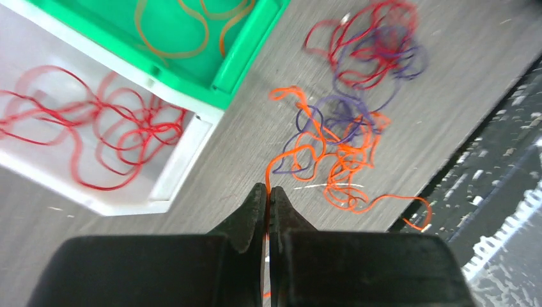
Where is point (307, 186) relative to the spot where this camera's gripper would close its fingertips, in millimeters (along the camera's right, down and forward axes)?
(45, 18, 167)

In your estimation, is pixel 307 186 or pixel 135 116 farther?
pixel 307 186

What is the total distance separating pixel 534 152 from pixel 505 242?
118mm

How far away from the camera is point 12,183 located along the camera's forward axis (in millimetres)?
295

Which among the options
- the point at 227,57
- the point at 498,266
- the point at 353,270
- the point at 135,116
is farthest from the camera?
the point at 498,266

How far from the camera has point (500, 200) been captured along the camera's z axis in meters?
0.33

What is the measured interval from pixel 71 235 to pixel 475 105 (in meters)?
0.48

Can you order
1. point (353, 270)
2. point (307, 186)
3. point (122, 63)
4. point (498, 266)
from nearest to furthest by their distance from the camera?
1. point (353, 270)
2. point (122, 63)
3. point (307, 186)
4. point (498, 266)

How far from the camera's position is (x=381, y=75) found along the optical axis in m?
0.29

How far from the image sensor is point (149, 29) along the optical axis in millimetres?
262

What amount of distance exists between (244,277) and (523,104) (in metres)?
0.39

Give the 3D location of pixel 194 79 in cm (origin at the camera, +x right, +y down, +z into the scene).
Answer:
(-7.0, -6.9, 25.3)

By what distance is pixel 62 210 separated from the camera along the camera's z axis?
306 mm

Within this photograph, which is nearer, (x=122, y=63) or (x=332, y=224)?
(x=122, y=63)

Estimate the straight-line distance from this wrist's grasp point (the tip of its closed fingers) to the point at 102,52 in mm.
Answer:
158

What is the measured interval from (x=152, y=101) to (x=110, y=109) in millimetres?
43

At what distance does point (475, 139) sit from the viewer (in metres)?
0.31

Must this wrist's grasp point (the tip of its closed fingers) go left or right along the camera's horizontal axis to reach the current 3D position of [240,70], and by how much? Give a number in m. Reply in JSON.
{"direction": "left", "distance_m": 0.025}

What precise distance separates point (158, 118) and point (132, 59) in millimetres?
88

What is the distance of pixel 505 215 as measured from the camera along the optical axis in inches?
13.26

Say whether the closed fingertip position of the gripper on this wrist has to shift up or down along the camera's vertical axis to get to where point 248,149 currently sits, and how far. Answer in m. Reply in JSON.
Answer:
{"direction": "up", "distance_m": 0.023}

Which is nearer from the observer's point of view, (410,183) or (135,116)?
(135,116)

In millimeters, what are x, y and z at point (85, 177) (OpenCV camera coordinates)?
(-161, 19, 238)

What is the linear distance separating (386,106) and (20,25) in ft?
1.13

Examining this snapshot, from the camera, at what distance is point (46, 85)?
0.25 metres

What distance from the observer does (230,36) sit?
26.7cm

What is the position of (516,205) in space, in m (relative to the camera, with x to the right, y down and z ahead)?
(0.300, 0.062, 0.334)
